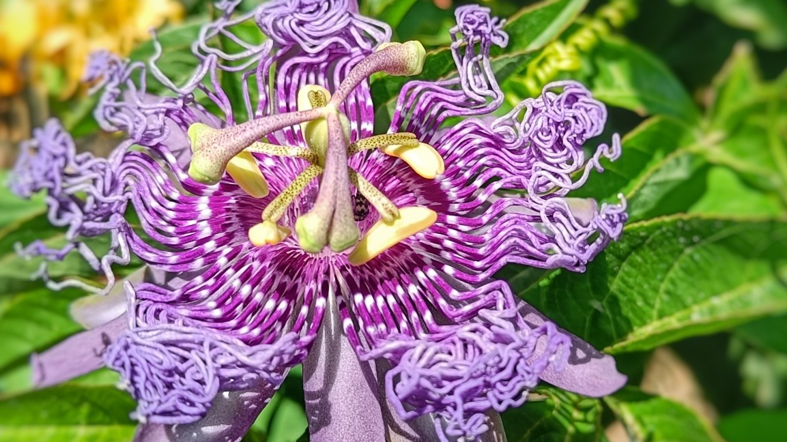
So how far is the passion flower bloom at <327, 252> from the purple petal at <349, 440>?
Roughly 2.8cm

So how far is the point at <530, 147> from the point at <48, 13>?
Roughly 11.3cm

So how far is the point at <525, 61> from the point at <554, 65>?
Roughly 0.7cm

